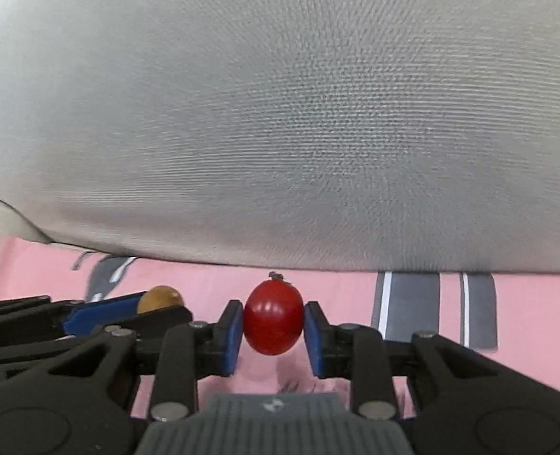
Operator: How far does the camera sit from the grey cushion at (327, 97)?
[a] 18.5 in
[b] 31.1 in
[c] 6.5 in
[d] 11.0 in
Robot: c
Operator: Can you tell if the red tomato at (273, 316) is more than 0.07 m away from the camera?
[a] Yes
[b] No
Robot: a
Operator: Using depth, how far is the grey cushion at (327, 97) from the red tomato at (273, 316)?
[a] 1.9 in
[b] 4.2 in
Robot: b
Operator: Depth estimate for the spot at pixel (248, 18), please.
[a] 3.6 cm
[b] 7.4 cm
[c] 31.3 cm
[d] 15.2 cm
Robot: d
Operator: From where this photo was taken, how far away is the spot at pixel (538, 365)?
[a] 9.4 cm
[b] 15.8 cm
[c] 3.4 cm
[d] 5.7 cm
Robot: b
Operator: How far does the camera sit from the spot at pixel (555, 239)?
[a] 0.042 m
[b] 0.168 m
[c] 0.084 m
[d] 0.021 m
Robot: b
